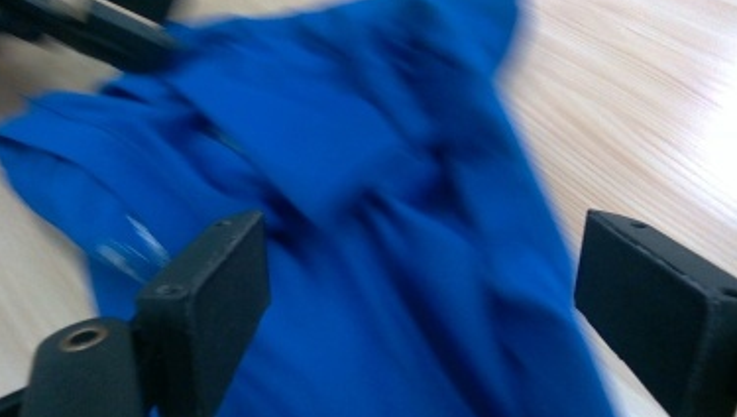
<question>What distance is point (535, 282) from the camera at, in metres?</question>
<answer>0.130 metres.</answer>
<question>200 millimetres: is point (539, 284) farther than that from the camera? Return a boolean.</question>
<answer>False</answer>
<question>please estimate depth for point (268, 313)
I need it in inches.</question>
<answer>5.4 inches.</answer>
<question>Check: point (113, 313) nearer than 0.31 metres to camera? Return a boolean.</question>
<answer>True</answer>
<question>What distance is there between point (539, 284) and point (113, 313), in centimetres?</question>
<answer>13.6 centimetres.</answer>
